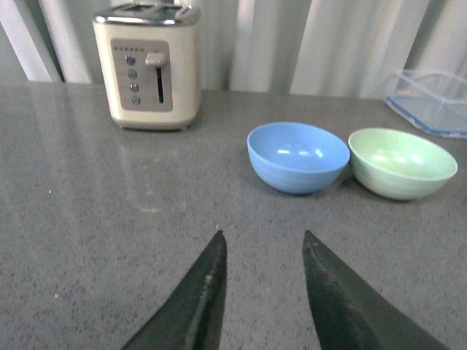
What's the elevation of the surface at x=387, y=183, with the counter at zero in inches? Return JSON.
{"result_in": 1.5}

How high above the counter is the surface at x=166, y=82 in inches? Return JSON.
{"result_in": 3.6}

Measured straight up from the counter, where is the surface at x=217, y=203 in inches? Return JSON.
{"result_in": 0.0}

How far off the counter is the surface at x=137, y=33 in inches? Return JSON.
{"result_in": 6.3}

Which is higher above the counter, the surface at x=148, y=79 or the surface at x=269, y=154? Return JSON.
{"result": "surface at x=148, y=79"}

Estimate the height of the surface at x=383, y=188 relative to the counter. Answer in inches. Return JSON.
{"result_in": 1.0}

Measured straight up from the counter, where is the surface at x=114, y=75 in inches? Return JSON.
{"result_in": 3.9}

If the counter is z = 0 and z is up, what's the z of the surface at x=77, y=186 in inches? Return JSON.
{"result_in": 0.0}

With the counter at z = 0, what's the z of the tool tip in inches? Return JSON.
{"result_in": 6.1}

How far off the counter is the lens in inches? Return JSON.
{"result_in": 9.0}

